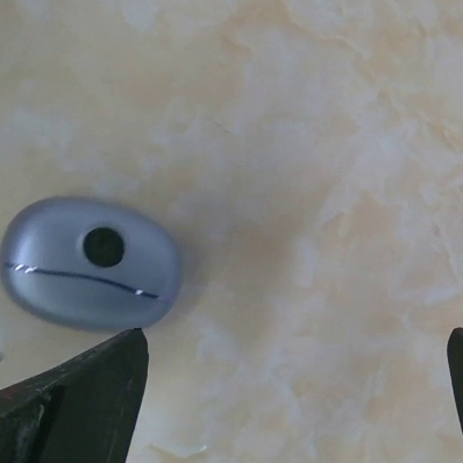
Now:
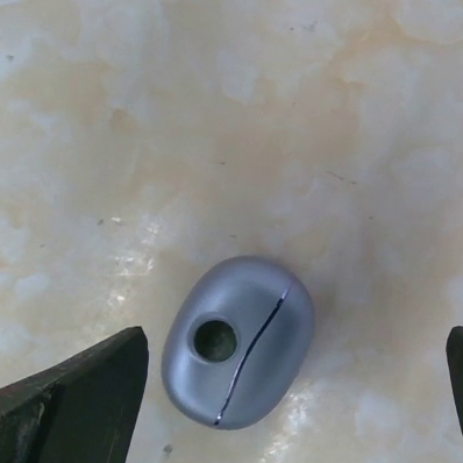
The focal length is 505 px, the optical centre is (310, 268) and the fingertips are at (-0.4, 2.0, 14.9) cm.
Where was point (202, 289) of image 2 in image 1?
[67, 199]
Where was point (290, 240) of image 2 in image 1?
[163, 169]
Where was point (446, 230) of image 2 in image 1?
[299, 192]
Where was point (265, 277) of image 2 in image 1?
[139, 195]
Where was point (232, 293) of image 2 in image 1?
[106, 209]
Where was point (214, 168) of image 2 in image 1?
[100, 84]
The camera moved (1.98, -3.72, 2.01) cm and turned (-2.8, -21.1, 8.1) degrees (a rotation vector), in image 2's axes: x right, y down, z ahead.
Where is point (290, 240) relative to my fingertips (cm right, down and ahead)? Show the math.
Same point in image 1: (163, 169)
Lens distortion: small
With the camera's turn undone = (163, 169) rotated by (2.8, 21.1, -8.1) degrees = (338, 156)
Parallax in y = 156 - 240 = -84 px
Pixels from centre = 156 - 268 = -112 px
Depth = (focal length * move down - pixels from centre * move ahead) / parallax = (505 * (-3.72) - (-112) * 2.01) / (-84) = (-1878.6 - (-225.12)) / (-84) = -1653.48 / (-84) = 19.7 cm
Right of the camera = (x - centre x) * depth / focal length = (290 - 310) * 19.7 / 505 = -0.8 cm
Down from the camera = (y - centre y) * depth / focal length = (240 - 268) * 19.7 / 505 = -1.1 cm
From the fingertips = (right, down, depth) - fingertips = (-0.8, -1.1, 19.7) - (-0.4, 2.0, 14.9) = (-0.4, -3.1, 4.8) cm
Would closing now pinch that exact spot? no
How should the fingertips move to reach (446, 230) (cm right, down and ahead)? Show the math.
Same point in image 1: (299, 192)
Lens distortion: small
With the camera's turn undone = (299, 192) rotated by (2.8, 21.1, -8.1) degrees = (479, 150)
Parallax in y = 150 - 230 = -80 px
Pixels from centre = 150 - 268 = -118 px
Depth = (focal length * move down - pixels from centre * move ahead) / parallax = (505 * (-3.72) - (-118) * 2.01) / (-80) = (-1878.6 - (-237.18)) / (-80) = -1641.42 / (-80) = 20.5 cm
Right of the camera = (x - centre x) * depth / focal length = (446 - 310) * 20.5 / 505 = 5.5 cm
Down from the camera = (y - centre y) * depth / focal length = (230 - 268) * 20.5 / 505 = -1.5 cm
From the fingertips = (right, down, depth) - fingertips = (5.5, -1.5, 20.5) - (-0.4, 2.0, 14.9) = (5.9, -3.5, 5.6) cm
Would closing now pinch that exact spot? no
